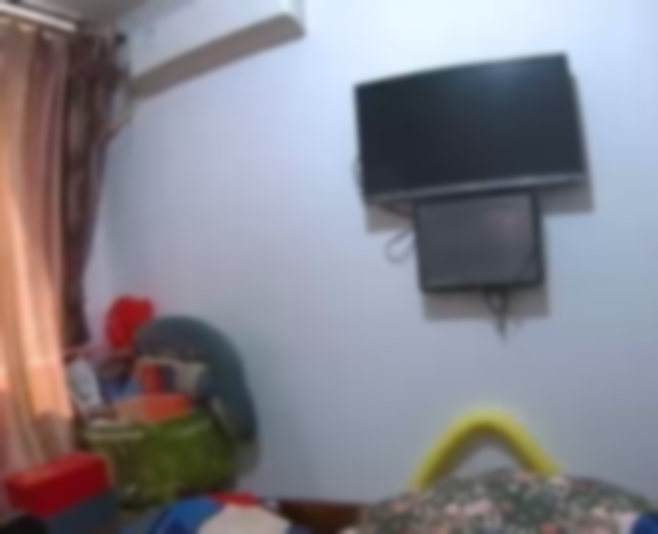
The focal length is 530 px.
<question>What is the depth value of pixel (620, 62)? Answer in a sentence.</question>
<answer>That's 1.48 m.</answer>
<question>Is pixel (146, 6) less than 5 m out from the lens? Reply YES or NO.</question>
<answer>YES</answer>
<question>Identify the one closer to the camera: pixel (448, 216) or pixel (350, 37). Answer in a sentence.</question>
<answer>The closer one is pixel (448, 216).</answer>
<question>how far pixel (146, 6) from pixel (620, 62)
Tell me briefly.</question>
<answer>About 2.14 m apart.</answer>
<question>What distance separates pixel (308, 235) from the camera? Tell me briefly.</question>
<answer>About 1.95 m.</answer>
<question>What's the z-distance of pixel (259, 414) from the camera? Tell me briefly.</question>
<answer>2.03 m or so.</answer>
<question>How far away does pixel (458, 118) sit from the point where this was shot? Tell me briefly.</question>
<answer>Maybe 1.64 m.</answer>
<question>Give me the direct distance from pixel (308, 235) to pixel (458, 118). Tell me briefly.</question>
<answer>Close to 0.69 m.</answer>
